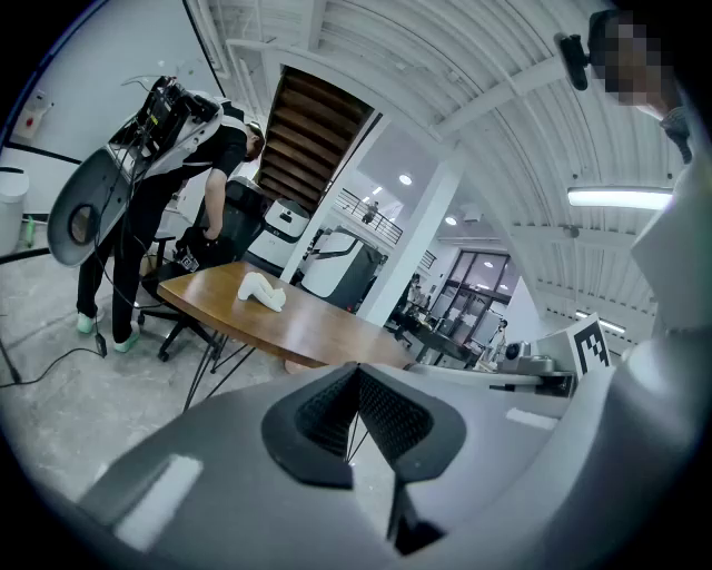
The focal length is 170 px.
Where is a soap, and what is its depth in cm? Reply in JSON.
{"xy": [261, 292], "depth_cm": 49.0}
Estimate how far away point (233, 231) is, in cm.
104.2
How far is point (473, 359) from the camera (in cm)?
189.6
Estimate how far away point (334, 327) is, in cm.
69.0
